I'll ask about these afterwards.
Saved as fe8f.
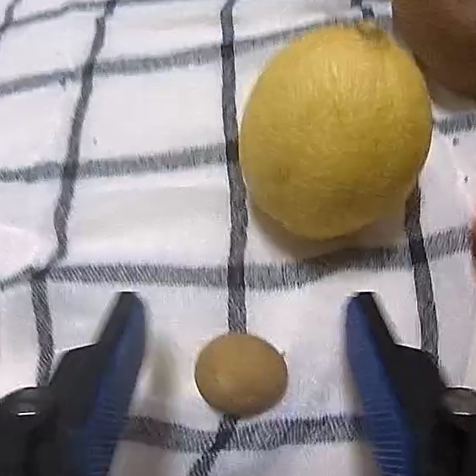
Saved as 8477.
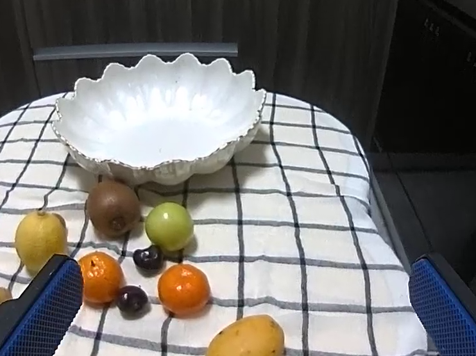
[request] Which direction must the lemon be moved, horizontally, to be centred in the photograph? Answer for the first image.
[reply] left
